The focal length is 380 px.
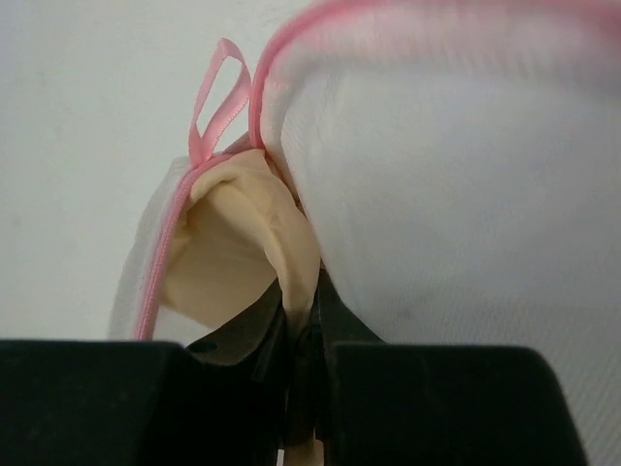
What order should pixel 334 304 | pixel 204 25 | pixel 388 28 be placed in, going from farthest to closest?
1. pixel 204 25
2. pixel 388 28
3. pixel 334 304

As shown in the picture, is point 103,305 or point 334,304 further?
point 103,305

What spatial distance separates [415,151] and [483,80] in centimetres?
5.2

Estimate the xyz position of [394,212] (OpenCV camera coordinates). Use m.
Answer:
(0.044, -0.011, 0.222)

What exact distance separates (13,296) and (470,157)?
1.438 feet

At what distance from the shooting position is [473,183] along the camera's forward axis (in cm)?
20.8

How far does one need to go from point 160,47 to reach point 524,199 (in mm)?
277

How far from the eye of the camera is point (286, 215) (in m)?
0.13

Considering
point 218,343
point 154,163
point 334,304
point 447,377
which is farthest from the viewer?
point 154,163

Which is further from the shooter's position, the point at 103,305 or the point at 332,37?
the point at 103,305

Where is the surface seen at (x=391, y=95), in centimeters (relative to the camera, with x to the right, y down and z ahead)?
(4.3, -8.0, 22.4)

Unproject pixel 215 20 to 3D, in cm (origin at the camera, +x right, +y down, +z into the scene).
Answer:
(-7.3, -15.0, 27.1)

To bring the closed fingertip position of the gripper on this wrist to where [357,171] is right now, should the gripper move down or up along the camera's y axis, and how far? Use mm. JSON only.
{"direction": "up", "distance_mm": 53}

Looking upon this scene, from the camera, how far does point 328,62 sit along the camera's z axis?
8.99 inches

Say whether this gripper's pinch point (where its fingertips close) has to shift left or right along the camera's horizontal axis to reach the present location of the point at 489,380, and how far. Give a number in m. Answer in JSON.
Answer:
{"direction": "right", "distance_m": 0.020}

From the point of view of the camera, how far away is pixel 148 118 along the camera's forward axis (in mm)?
299

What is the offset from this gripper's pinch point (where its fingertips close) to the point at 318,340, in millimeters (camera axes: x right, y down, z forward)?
(5, 5, -66)

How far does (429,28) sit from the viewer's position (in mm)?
212

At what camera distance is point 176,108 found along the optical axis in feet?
0.95

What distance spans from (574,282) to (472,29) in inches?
5.71

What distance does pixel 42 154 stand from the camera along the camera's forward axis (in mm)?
349

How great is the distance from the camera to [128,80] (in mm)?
304

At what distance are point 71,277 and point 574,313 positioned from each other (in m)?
0.39

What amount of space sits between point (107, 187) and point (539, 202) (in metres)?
0.32

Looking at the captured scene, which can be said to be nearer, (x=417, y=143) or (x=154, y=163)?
(x=417, y=143)

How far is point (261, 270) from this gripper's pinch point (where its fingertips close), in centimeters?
2.6

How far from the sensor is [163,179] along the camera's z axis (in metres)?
0.29
